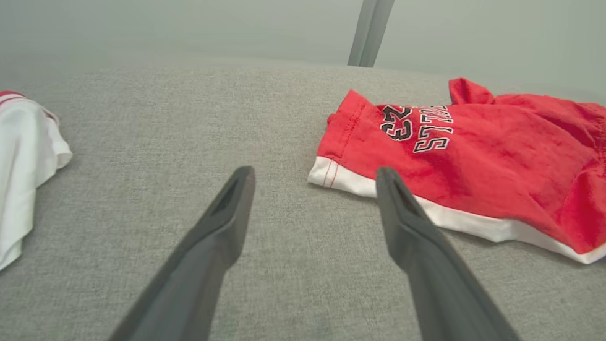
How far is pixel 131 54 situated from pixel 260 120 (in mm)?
202

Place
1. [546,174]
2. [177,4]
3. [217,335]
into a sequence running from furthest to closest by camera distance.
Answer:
1. [177,4]
2. [546,174]
3. [217,335]

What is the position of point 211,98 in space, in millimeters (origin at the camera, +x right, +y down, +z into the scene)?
(-86, -68, 283)

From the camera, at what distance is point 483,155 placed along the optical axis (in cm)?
21.6

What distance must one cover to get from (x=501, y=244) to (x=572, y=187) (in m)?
0.082

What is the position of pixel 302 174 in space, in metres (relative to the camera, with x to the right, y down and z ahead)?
(-0.001, 0.003, 0.224)

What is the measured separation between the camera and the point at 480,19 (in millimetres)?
706

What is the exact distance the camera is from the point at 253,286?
0.530 ft

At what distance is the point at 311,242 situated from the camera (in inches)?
7.28

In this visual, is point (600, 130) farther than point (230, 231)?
Yes

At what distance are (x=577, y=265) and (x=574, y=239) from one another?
1.9 centimetres

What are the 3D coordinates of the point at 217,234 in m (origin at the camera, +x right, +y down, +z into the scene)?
(-0.022, 0.016, 0.078)

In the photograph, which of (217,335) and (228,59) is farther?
(228,59)

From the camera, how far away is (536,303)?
0.179 meters

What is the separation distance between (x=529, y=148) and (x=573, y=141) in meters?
0.048

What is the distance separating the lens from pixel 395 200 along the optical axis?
0.088 m

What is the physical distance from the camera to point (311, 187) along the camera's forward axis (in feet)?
0.709

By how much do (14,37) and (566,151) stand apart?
863mm

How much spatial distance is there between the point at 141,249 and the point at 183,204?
36 mm

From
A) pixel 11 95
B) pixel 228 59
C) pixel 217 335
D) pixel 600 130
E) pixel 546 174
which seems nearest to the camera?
pixel 217 335

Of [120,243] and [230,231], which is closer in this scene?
[230,231]

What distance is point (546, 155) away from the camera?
222 millimetres

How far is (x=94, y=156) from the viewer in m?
0.209
